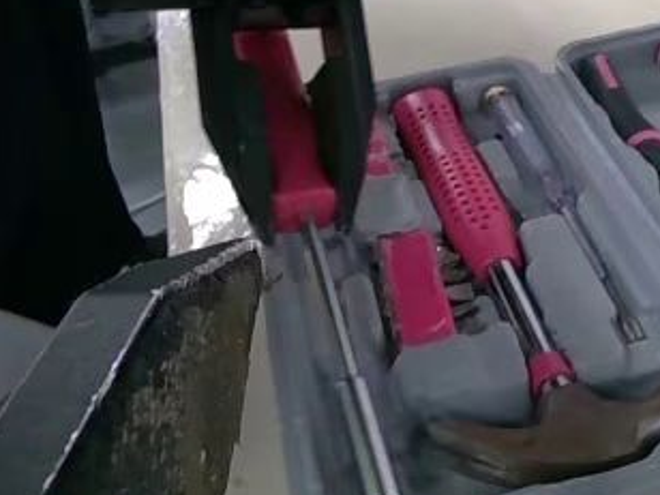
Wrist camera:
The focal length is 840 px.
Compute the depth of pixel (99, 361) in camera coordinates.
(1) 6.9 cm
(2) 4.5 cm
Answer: (1)
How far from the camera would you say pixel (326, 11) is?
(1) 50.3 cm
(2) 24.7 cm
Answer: (2)
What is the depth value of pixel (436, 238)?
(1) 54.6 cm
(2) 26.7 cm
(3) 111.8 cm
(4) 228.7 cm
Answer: (2)
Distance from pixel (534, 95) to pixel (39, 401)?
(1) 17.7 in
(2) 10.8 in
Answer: (2)
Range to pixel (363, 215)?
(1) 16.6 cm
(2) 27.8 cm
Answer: (2)
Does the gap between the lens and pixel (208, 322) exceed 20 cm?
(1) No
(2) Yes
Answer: (1)
